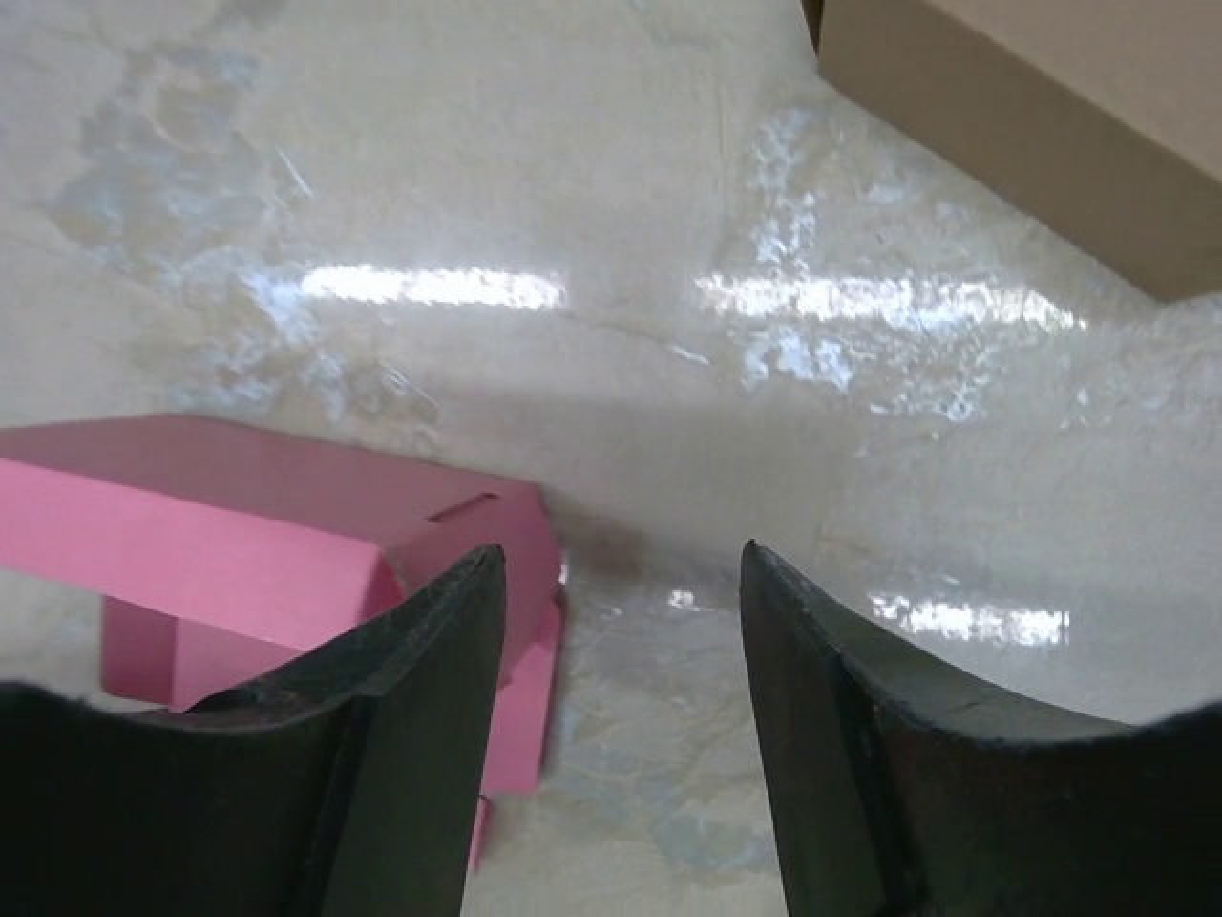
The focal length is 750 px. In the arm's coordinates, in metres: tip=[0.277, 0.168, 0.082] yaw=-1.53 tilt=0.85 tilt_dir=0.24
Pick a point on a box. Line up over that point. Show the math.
Box: at (1079, 106)
Where the gripper would land: (676, 521)
Gap right in the image ≈ 0.084 m
Gap up in the image ≈ 0.085 m
Image right, in the arm's axes = (cos(yaw), sin(yaw)) = (cos(-1.53), sin(-1.53)) = (0.041, -0.999)
Image up, in the arm's axes = (-sin(yaw), cos(yaw)) = (0.999, 0.041)
Move = gap right × image right + gap up × image up = 0.084 × (0.041, -0.999) + 0.085 × (0.999, 0.041) = (0.088, -0.080) m
Goal = tip + move = (0.277, 0.168) + (0.088, -0.080) = (0.365, 0.088) m
Length of the move = √(0.088² + (-0.080)²) = 0.119 m
Already lined up (within 0.02 m)? 0.119 ≥ 0.02, so no
